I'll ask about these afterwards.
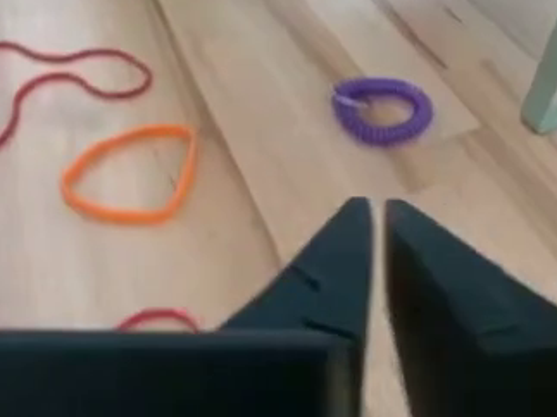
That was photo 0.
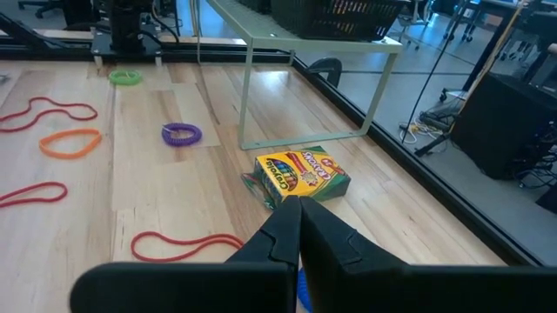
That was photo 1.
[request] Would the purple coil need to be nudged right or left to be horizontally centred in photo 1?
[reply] right
